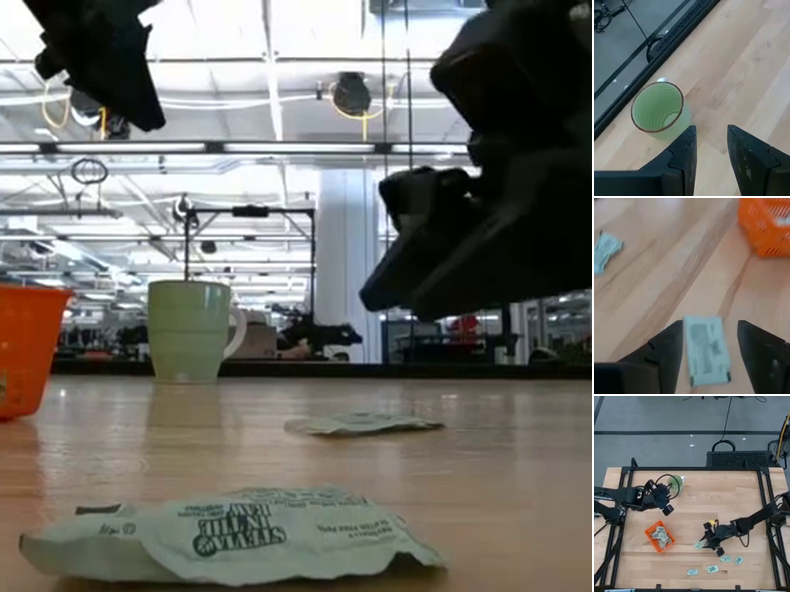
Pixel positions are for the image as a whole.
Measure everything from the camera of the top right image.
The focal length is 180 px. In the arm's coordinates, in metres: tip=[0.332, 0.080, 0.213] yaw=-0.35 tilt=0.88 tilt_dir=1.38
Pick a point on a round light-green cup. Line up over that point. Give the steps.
Round light-green cup: at (658, 108)
Spot straight below the gripper: (725, 174)
Offset right in the image ≈ -0.113 m
Offset up in the image ≈ 0.111 m
Image right, in the arm's axes = (cos(yaw), sin(yaw)) = (cos(-0.35), sin(-0.35)) = (0.939, -0.343)
Image up, in the arm's axes = (-sin(yaw), cos(yaw)) = (0.343, 0.939)
Move = offset right · image right + offset up · image up = -0.113 · (0.939, -0.343) + 0.111 · (0.343, 0.939) = (-0.068, 0.143) m
Target = tip + move = (0.332, 0.080) + (-0.068, 0.143) = (0.264, 0.223) m
Distance to move = √((-0.068)² + 0.143²) = 0.158 m
Lined up to begin with (within 0.02 m)? 0.158 ≥ 0.02, so no
